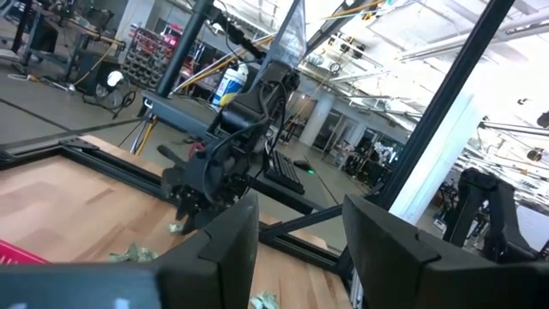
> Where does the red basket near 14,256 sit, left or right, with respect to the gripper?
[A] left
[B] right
[A]
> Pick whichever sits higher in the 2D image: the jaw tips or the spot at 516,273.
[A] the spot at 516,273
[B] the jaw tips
[B]
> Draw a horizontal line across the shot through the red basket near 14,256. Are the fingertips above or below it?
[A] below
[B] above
[B]
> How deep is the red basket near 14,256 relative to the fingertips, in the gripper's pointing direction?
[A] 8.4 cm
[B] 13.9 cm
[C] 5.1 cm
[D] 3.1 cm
[B]
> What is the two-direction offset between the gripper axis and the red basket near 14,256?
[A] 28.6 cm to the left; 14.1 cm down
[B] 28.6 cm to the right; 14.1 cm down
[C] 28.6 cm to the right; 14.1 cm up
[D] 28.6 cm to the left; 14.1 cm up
[A]
